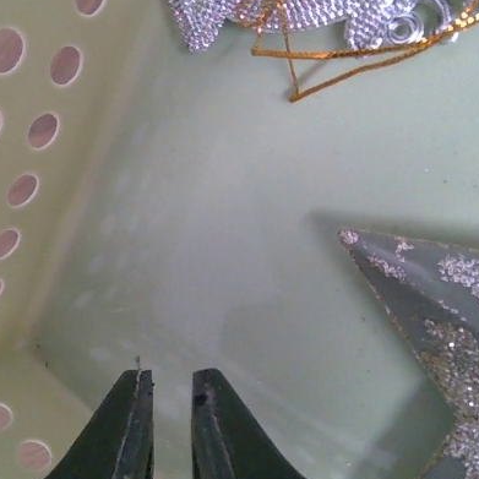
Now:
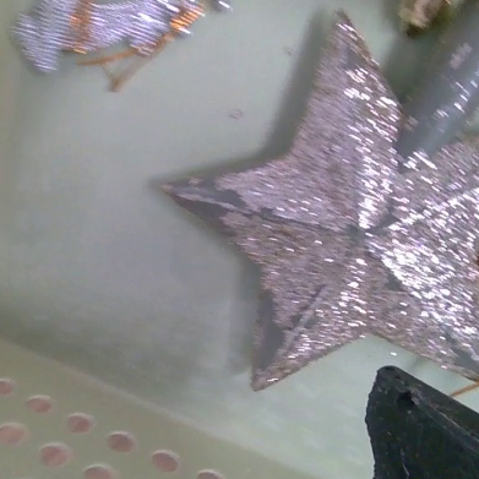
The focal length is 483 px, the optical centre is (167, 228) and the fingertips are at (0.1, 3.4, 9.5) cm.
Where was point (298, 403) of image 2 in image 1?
out of view
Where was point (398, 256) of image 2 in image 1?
out of view
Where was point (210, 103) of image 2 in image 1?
[454, 159]
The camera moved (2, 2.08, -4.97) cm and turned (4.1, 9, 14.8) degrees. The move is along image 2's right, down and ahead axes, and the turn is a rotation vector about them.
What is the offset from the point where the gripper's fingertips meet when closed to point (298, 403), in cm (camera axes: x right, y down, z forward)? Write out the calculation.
In image 1: out of view, so can't triangulate
Depth ≈ 14.8 cm
Right of the camera = (x - centre x) × depth / focal length = (298 - 167) × 14.8 / 483 = 4.0 cm
Down from the camera = (y - centre y) × depth / focal length = (403 - 228) × 14.8 / 483 = 5.4 cm
From the fingertips = (right, down, depth) - fingertips = (4.0, 5.4, 14.8) - (0.1, 3.4, 9.5) = (3.9, 2.0, 5.3) cm
Would closing now pinch that exact spot? no
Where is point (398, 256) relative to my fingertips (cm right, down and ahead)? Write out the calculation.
In image 1: out of view, so can't triangulate
Depth ≈ 13.1 cm
Right of the camera = (x - centre x) × depth / focal length = (398 - 167) × 13.1 / 483 = 6.3 cm
Down from the camera = (y - centre y) × depth / focal length = (256 - 228) × 13.1 / 483 = 0.8 cm
From the fingertips = (right, down, depth) - fingertips = (6.3, 0.8, 13.1) - (0.1, 3.4, 9.5) = (6.2, -2.6, 3.6) cm
Would closing now pinch that exact spot? no
